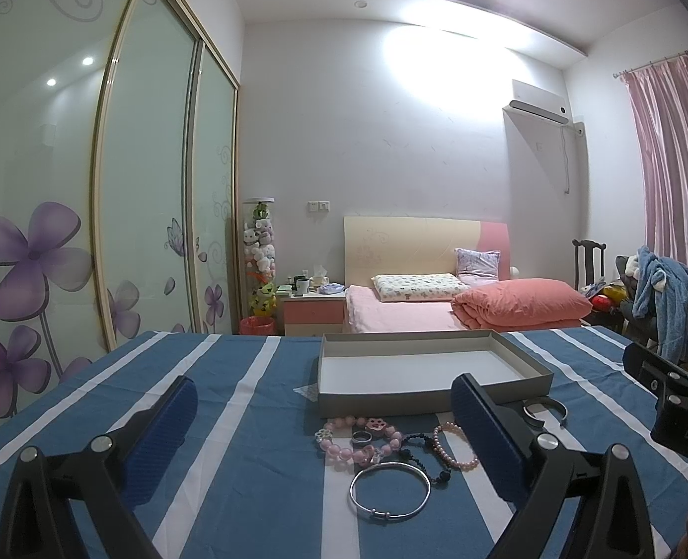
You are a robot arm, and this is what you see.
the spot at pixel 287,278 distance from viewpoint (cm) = 248
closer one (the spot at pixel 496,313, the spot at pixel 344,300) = spot at pixel 496,313
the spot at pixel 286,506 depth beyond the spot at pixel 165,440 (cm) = 12
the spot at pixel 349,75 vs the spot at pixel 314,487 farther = spot at pixel 349,75
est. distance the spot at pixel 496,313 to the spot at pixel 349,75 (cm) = 225
